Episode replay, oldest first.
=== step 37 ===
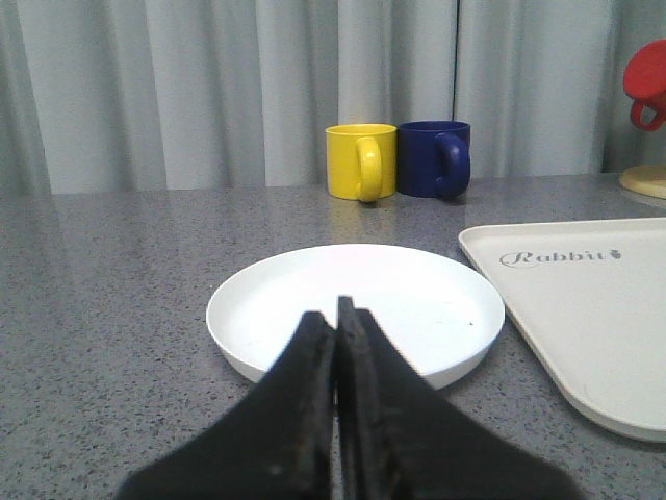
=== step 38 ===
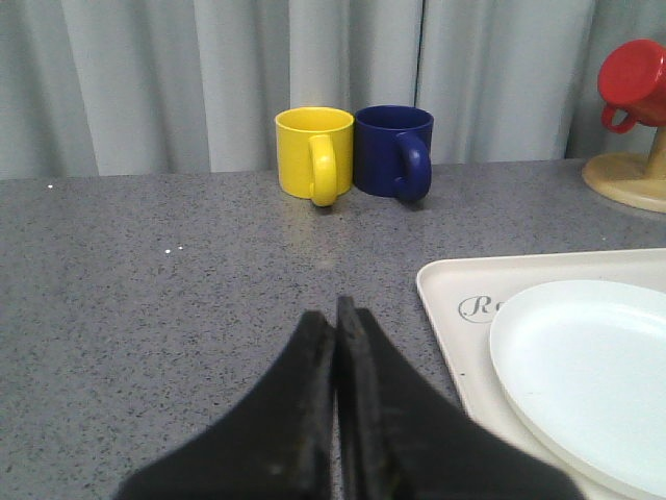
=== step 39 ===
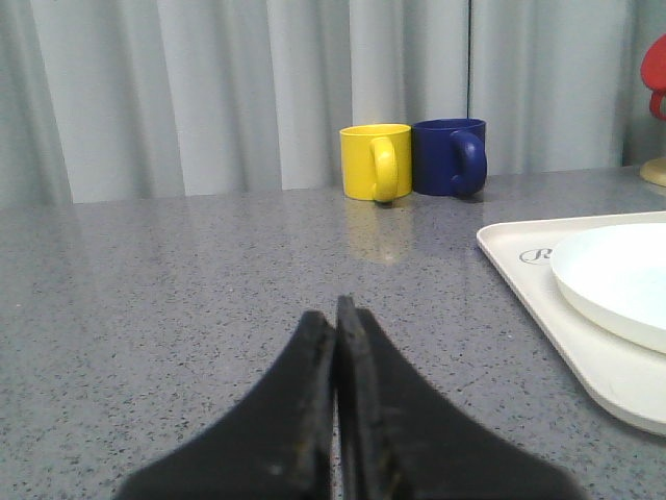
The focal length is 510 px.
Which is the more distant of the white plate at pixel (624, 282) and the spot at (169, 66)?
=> the spot at (169, 66)
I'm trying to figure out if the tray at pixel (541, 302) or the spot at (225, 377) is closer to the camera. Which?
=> the spot at (225, 377)
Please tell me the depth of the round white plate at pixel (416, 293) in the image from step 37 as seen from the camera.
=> 36.9 centimeters
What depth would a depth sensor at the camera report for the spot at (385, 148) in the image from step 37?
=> 61.0 centimeters
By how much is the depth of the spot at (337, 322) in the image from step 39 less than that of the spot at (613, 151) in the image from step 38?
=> 56.9 centimeters
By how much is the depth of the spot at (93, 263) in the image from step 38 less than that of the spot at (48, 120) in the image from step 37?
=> 20.7 centimeters
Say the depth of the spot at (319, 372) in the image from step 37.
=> 9.3 centimeters
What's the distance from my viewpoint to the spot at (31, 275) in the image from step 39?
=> 47.3 centimeters
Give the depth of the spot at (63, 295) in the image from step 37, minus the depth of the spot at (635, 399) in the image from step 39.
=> 15.0 centimeters
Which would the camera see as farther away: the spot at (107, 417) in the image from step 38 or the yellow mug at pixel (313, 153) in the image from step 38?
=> the yellow mug at pixel (313, 153) in the image from step 38
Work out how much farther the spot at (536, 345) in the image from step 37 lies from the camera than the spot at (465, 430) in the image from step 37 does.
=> 21.1 centimeters
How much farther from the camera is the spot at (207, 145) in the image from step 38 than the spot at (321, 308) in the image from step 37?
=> 28.7 centimeters
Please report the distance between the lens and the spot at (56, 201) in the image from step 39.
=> 74.1 centimeters
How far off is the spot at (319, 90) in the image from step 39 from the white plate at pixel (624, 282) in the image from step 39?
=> 44.5 centimeters
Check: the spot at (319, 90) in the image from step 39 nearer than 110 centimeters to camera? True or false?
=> true
